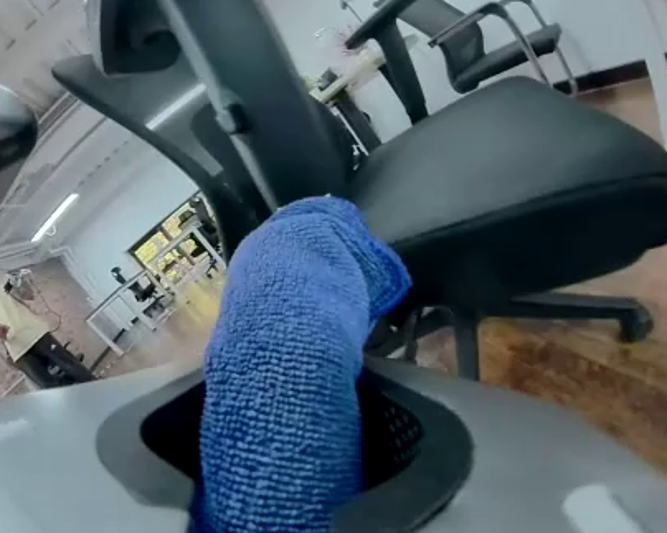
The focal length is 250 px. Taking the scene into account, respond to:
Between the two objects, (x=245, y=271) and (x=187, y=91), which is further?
(x=187, y=91)

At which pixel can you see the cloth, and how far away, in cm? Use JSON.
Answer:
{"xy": [289, 360], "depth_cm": 6.5}

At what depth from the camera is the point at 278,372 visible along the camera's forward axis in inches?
2.53

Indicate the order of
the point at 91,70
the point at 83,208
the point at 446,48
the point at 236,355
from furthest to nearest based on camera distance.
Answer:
the point at 83,208 → the point at 446,48 → the point at 91,70 → the point at 236,355

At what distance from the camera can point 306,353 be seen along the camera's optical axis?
67 millimetres

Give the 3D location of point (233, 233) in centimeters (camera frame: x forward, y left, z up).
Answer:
(33.1, 14.1, 4.5)

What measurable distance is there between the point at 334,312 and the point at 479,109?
44.8 centimetres

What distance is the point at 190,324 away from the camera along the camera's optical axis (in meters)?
2.043

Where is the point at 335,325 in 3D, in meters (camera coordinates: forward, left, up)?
(0.077, -0.001, -0.018)

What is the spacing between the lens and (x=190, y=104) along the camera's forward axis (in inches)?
12.92

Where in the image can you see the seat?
(520, 185)

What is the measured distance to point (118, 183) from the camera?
140.10 inches

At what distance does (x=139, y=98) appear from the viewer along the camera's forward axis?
0.272 m

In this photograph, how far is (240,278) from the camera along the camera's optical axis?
0.273 ft

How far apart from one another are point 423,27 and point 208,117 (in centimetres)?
113.5

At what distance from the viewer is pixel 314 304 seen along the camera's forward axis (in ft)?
0.249

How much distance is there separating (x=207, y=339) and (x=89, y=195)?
462.8 centimetres

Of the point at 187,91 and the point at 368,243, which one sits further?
the point at 187,91
